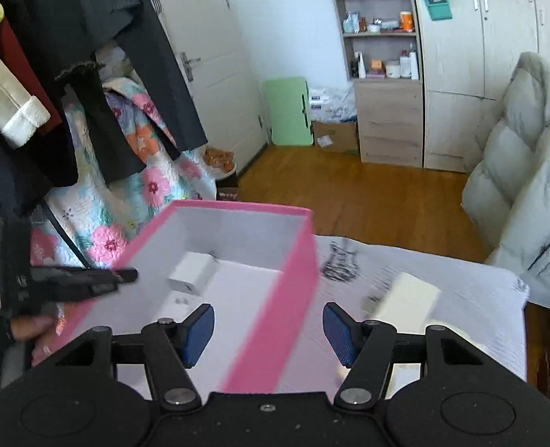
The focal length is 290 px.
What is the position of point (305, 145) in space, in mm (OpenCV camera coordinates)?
(265, -670, 2488)

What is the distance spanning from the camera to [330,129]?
2.157 m

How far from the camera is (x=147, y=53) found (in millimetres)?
846

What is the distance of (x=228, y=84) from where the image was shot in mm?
2011

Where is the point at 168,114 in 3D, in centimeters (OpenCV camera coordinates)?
(-38.4, -40.7, 99.6)

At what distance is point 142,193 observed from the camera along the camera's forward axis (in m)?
1.114

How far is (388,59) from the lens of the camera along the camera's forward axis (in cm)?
167.4

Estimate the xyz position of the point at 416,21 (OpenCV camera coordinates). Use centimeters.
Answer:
(82.6, -119.5, 130.4)

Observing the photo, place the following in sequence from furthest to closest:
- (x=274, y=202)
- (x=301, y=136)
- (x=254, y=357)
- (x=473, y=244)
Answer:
(x=301, y=136) → (x=274, y=202) → (x=473, y=244) → (x=254, y=357)

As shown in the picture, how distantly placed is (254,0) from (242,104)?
0.889 m

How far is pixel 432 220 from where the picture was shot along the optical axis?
1.483 meters

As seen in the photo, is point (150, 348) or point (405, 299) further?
point (405, 299)

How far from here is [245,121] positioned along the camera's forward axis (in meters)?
2.287

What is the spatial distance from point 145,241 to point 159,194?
0.879m

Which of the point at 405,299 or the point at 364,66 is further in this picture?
the point at 364,66

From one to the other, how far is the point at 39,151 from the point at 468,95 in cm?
204.5

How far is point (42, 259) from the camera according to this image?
0.744 metres

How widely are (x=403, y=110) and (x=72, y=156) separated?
1.800 m

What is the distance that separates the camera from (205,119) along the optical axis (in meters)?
1.853

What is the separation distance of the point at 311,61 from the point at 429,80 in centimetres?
90.5

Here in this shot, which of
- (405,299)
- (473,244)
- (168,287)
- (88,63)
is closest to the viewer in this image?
(405,299)

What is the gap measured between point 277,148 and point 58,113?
2.064 metres

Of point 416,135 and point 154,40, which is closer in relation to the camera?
point 154,40
